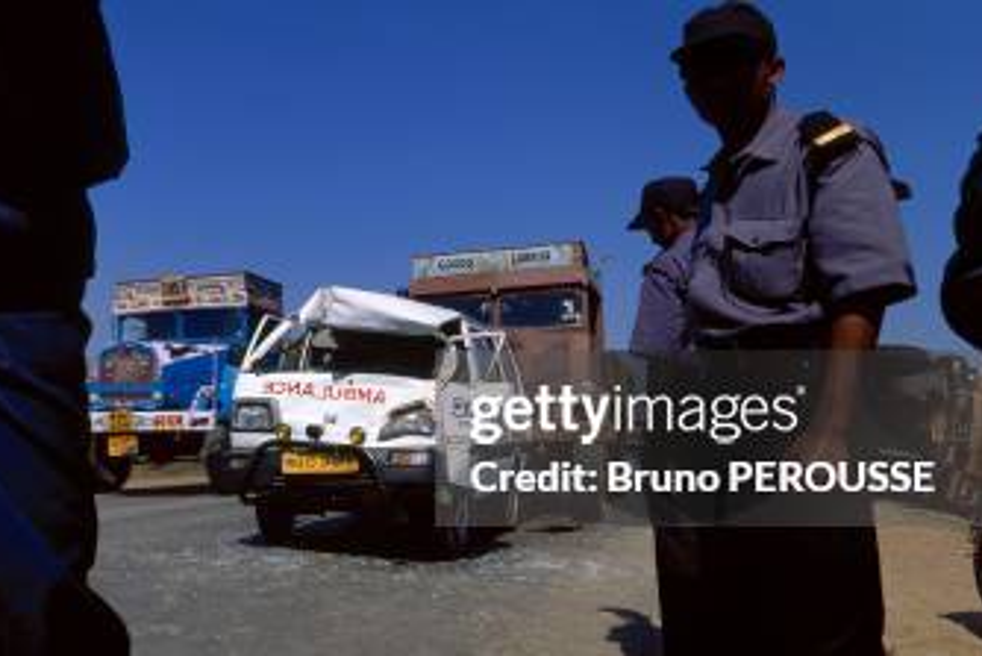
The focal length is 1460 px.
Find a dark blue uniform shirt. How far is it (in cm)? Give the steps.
Pixel: (792, 236)
Endpoints: (689, 289), (892, 186)
Span in the image = √((892 - 689)² + (289 - 186)²) = 228 px
Physical span ≈ 53.3 cm
Depth = focal length × physical span / span in the image = 1460 × 53.3 / 228 = 341.3 cm
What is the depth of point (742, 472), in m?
3.47
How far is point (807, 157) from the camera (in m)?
3.45
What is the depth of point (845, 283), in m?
3.31
